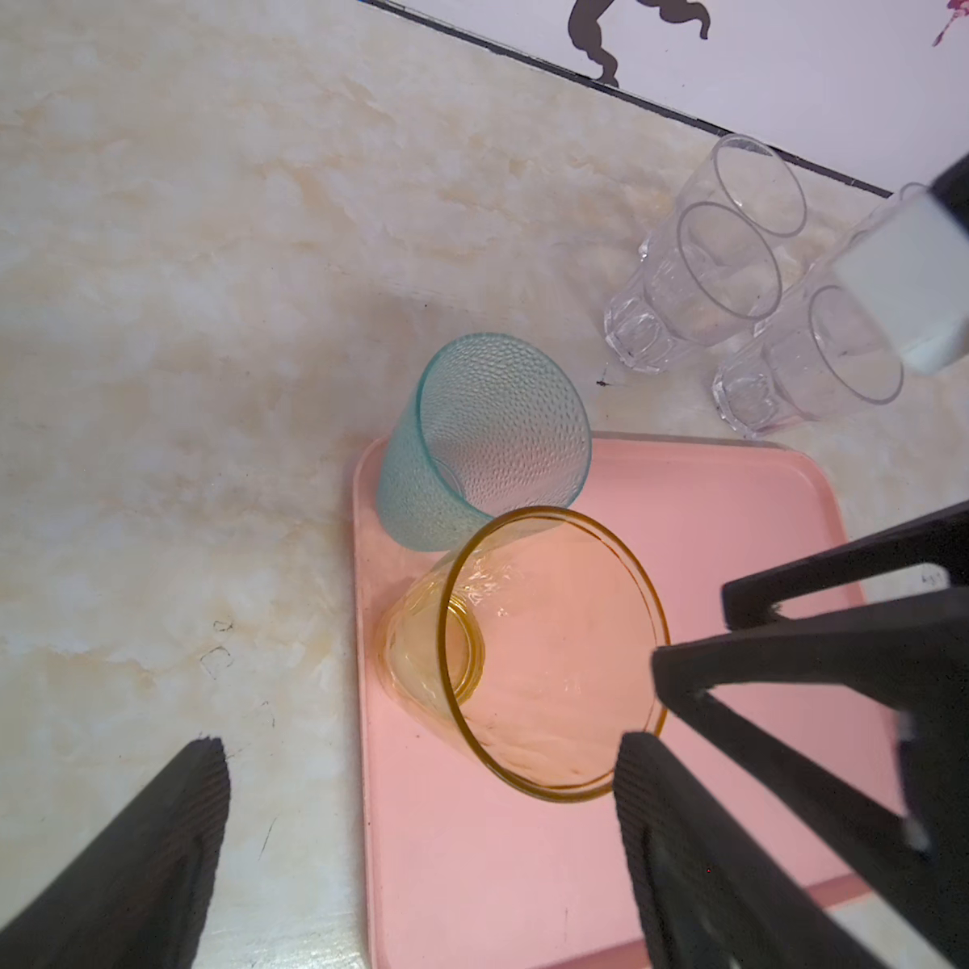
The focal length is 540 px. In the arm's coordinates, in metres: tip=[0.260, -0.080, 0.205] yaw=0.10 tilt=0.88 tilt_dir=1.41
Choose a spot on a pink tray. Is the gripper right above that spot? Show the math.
Pink tray: at (497, 879)
Going straight down, the gripper lands at: (297, 719)
Error right in the image ≈ 0.105 m
Error up in the image ≈ -0.073 m
Image right, in the arm's axes = (cos(yaw), sin(yaw)) = (cos(0.10), sin(0.10)) = (0.995, 0.100)
Image up, in the arm's axes = (-sin(yaw), cos(yaw)) = (-0.100, 0.995)
Move = error right · image right + error up · image up = 0.105 · (0.995, 0.100) + (-0.073) · (-0.100, 0.995) = (0.112, -0.062) m
Goal = tip + move = (0.260, -0.080) + (0.112, -0.062) = (0.372, -0.142) m
Length of the move = √(0.112² + (-0.062)²) = 0.128 m
Lined up (within 0.02 m)? 0.128 ≥ 0.02, so no
